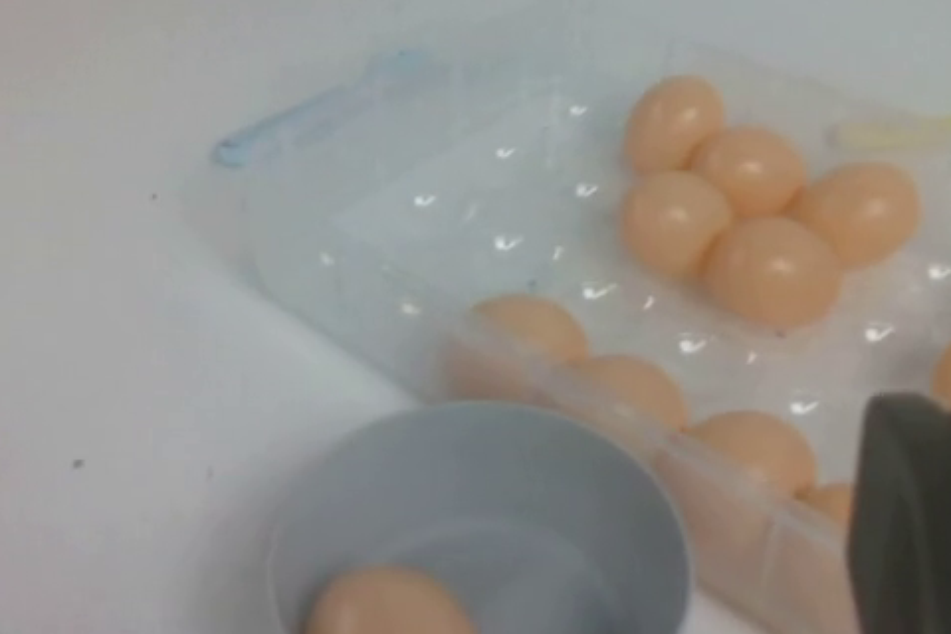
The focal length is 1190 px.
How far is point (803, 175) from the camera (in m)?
0.498
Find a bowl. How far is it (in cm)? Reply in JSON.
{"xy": [462, 436], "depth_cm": 39.4}
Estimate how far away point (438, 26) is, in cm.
68.9
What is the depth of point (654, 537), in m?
0.366
